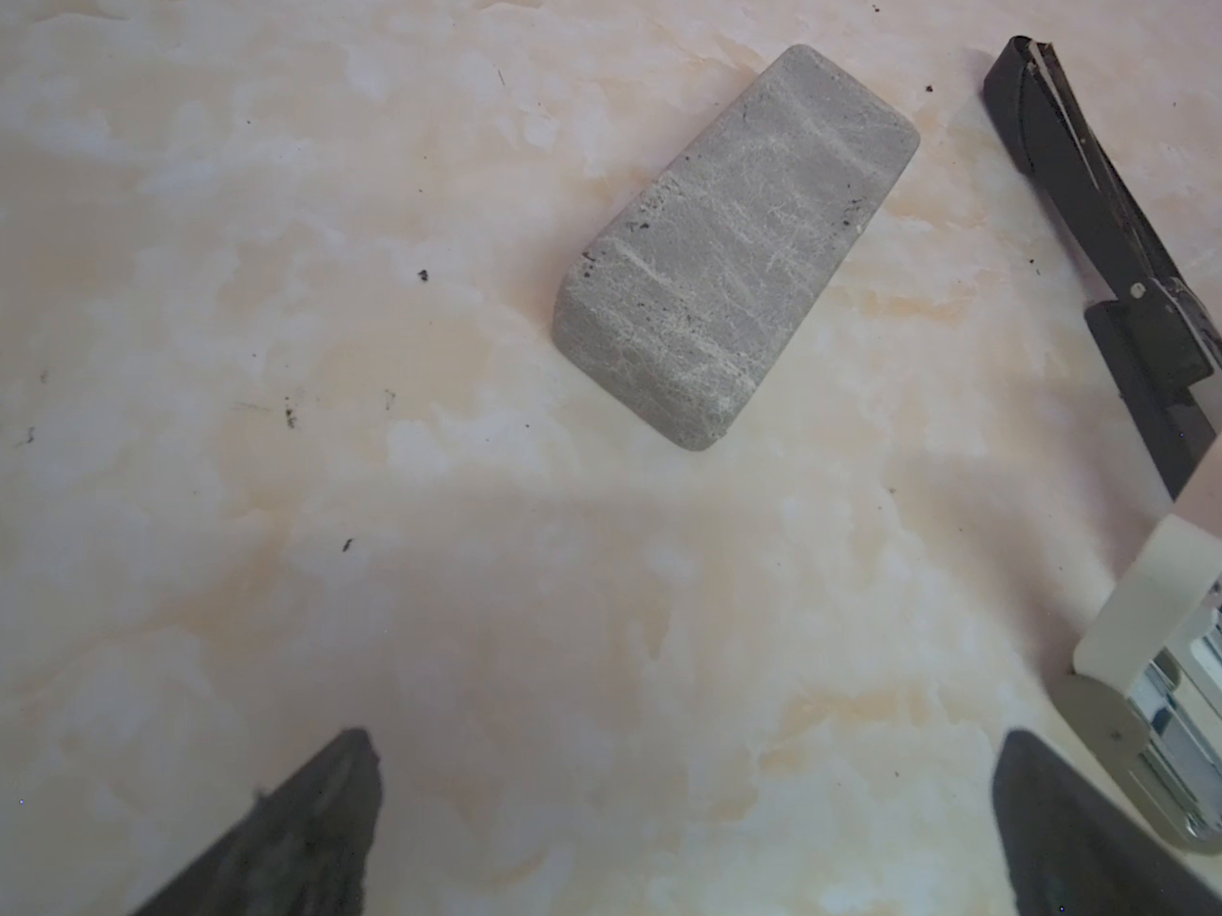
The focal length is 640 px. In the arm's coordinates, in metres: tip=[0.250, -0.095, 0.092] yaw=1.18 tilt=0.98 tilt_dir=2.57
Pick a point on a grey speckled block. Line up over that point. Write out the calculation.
Grey speckled block: pixel (687, 294)
Where the gripper would land: (586, 770)
Offset right in the picture ≈ 0.017 m
Offset up in the picture ≈ 0.118 m
Picture right, in the arm's axes = (cos(yaw), sin(yaw)) = (cos(1.18), sin(1.18)) = (0.381, 0.925)
Picture up, in the arm's axes = (-sin(yaw), cos(yaw)) = (-0.925, 0.381)
Move = offset right × picture right + offset up × picture up = 0.017 × (0.381, 0.925) + 0.118 × (-0.925, 0.381) = (-0.103, 0.061) m
New position = tip + move = (0.250, -0.095) + (-0.103, 0.061) = (0.147, -0.034) m
Distance to move = √((-0.103)² + 0.061²) = 0.120 m
Already lined up (within 0.02 m)? 0.120 ≥ 0.02, so no
